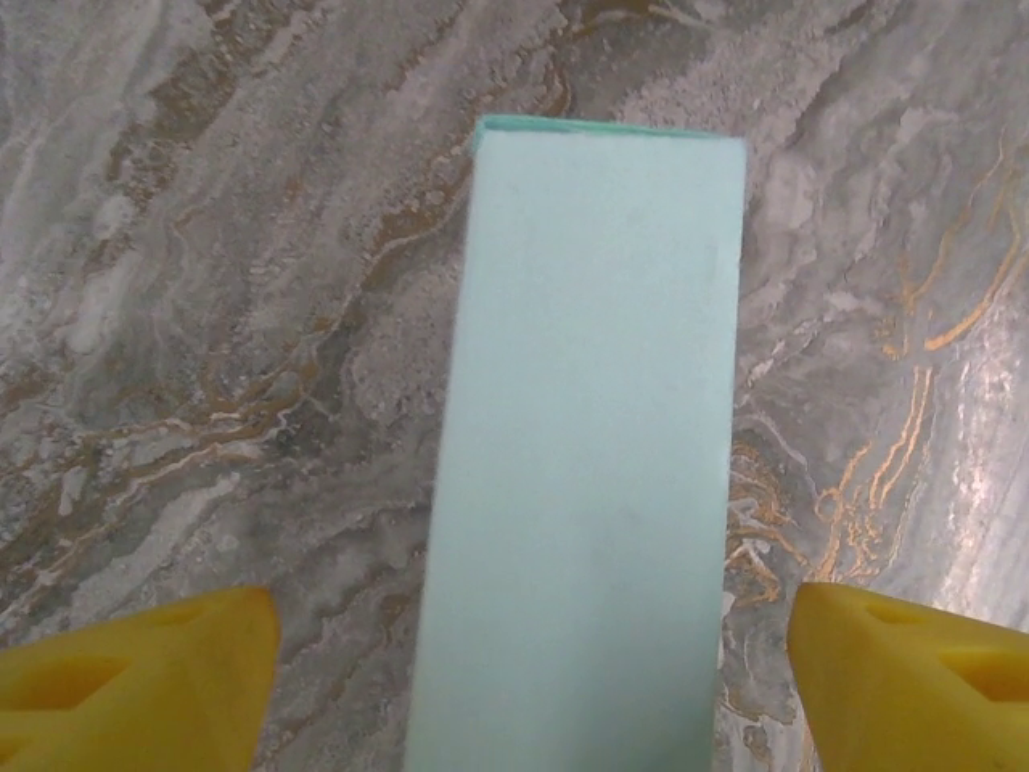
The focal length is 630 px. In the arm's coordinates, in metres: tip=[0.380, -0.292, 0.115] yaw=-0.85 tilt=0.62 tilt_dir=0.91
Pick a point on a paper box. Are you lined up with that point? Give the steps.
Paper box: at (578, 449)
Spot straight below the gripper: (531, 624)
Gap right in the image ~ 0.008 m
Gap up in the image ~ 0.025 m
Image right, in the arm's axes = (cos(yaw), sin(yaw)) = (cos(-0.85), sin(-0.85)) = (0.660, -0.751)
Image up, in the arm's axes = (-sin(yaw), cos(yaw)) = (0.751, 0.660)
Move = gap right * image right + gap up * image up = 0.008 * (0.660, -0.751) + 0.025 * (0.751, 0.660) = (0.024, 0.010) m
New position = tip + move = (0.380, -0.292) + (0.024, 0.010) = (0.404, -0.282) m
Length of the move = sqrt(0.024**2 + 0.010**2) = 0.026 m
Lined up (within 0.02 m)? 0.026 >= 0.02, so no
